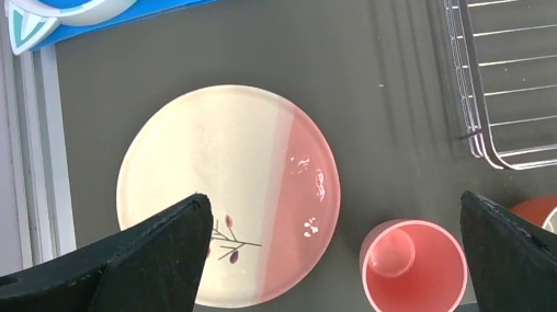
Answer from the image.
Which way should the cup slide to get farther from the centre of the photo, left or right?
right
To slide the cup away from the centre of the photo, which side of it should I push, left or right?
left
